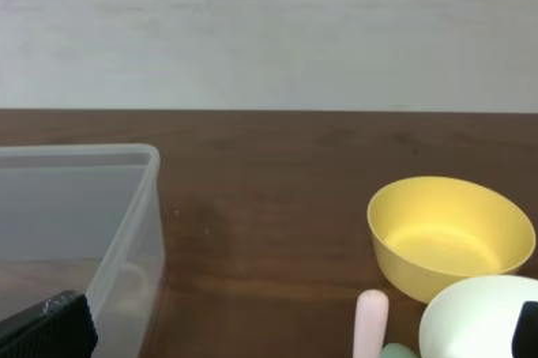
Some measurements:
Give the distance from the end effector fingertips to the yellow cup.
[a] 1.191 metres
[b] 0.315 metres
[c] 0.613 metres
b

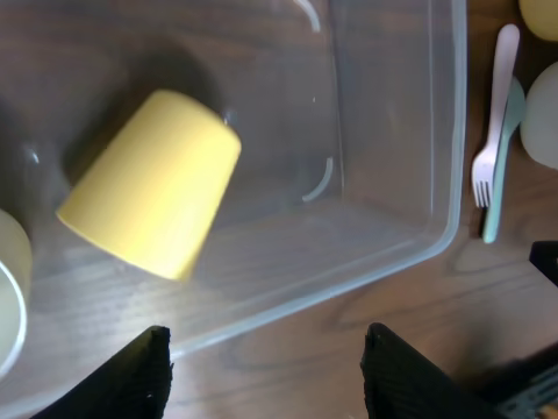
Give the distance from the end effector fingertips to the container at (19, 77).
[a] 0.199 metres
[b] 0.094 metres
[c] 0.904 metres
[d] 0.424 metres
a

